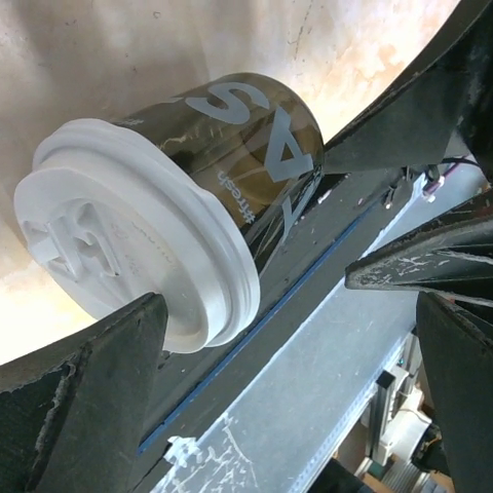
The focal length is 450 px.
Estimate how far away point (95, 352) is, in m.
0.095
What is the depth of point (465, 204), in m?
0.144
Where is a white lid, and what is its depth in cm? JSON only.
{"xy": [129, 231], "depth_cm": 12.4}
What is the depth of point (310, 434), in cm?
59.0
